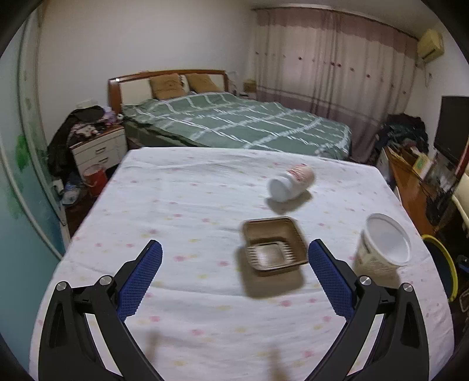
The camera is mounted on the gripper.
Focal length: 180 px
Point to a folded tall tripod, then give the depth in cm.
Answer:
I don't see a folded tall tripod.
How far away does the nightstand at (x=100, y=149) sit from the point where this was shot?
Answer:
134.0 cm
Find the flowered tablecloth and give the pixel.
Answer:
(x=181, y=211)
